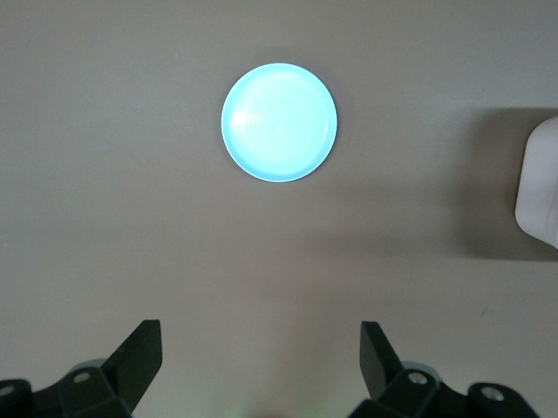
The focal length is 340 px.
**Question:** Determine whether the blue plate is narrower than 5 in.
**Answer:** no

